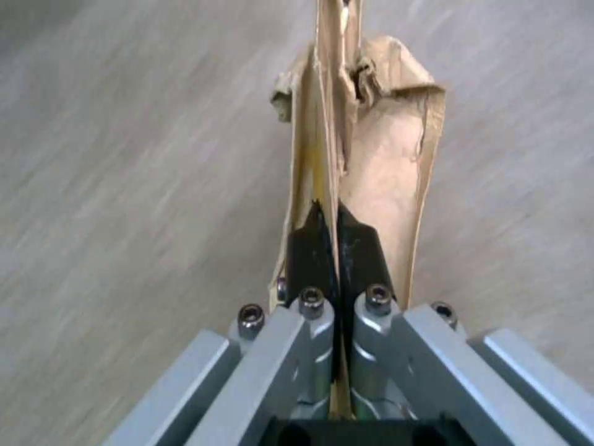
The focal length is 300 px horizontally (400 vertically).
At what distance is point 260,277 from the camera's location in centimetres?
21.0

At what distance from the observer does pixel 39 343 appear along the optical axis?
0.182 meters

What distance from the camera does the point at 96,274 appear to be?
0.661 feet

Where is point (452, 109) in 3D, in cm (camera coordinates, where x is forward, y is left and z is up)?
(28.7, -14.8, 8.2)

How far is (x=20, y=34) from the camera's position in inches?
11.06

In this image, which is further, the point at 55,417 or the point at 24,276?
the point at 24,276

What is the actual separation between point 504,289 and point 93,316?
284 mm

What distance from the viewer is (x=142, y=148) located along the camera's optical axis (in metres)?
0.243

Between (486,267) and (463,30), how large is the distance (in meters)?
0.199

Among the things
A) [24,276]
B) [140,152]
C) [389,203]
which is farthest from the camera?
[140,152]

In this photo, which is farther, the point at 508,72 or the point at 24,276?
the point at 508,72

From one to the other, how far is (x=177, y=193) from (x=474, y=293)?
22.7cm

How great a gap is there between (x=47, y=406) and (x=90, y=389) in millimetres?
21

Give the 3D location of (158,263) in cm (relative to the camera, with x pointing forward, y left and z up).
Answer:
(20.8, 9.5, -2.0)

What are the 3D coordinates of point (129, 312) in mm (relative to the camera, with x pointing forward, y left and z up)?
(194, 108, -43)

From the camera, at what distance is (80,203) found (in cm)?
22.0

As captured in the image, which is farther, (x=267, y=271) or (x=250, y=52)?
(x=250, y=52)

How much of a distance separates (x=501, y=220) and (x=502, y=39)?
163 mm

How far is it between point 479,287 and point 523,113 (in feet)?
0.533

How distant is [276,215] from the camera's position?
230 mm

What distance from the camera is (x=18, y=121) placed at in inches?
9.54

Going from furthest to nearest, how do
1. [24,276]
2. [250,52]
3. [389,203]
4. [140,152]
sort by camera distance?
[250,52] > [140,152] > [24,276] > [389,203]

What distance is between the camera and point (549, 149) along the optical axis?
0.279 meters
